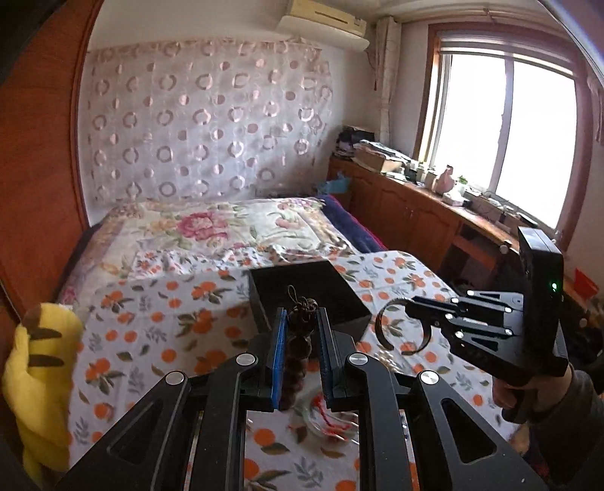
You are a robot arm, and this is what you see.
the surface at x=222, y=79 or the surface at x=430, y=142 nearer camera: the surface at x=222, y=79
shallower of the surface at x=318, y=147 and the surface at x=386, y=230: the surface at x=386, y=230
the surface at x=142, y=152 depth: 4.8 ft
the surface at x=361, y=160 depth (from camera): 6.2 ft
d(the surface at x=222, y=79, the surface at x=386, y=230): 6.1 ft
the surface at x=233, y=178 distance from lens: 6.5 ft
